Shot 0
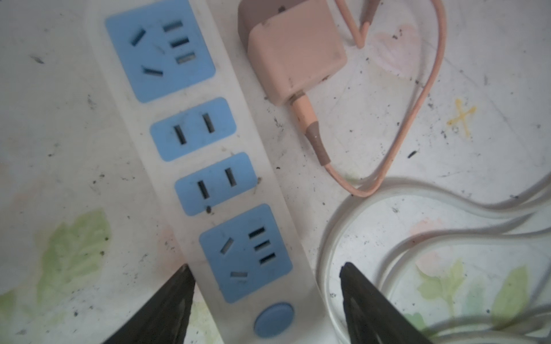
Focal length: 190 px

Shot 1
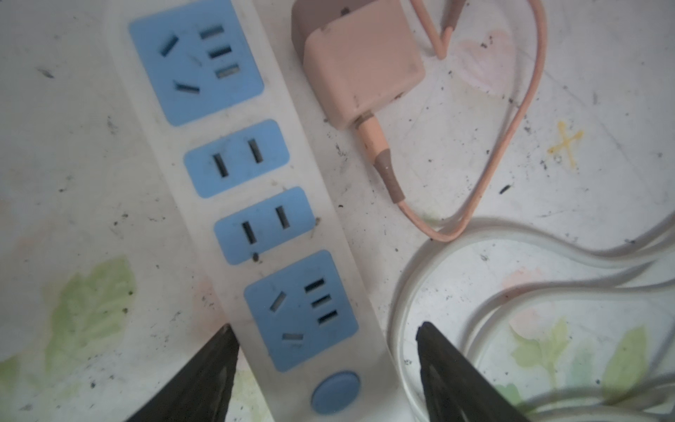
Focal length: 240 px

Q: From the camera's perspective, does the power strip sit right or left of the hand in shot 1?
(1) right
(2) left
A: (2) left
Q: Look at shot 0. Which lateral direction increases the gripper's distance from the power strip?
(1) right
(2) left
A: (1) right
